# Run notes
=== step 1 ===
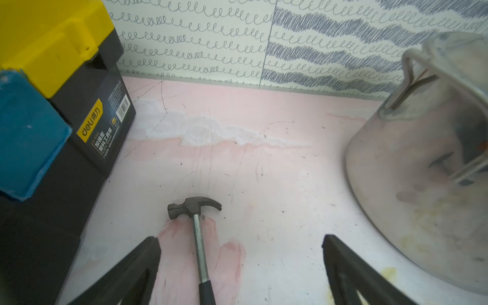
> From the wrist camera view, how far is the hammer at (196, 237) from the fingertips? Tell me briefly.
I estimate 12.2cm.
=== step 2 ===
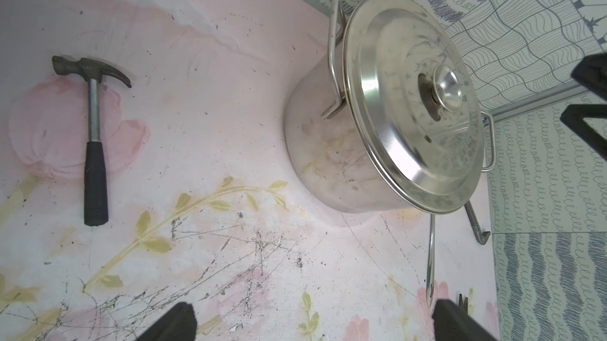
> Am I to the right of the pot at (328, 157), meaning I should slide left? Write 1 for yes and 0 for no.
0
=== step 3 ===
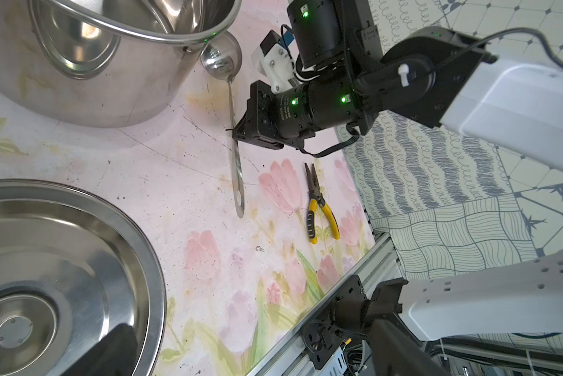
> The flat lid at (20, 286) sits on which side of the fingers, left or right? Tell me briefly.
Left, I think.
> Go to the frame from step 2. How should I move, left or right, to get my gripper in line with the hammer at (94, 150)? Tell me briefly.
My answer: left.
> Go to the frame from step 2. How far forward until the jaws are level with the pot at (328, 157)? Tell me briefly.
Around 22.5cm to go.
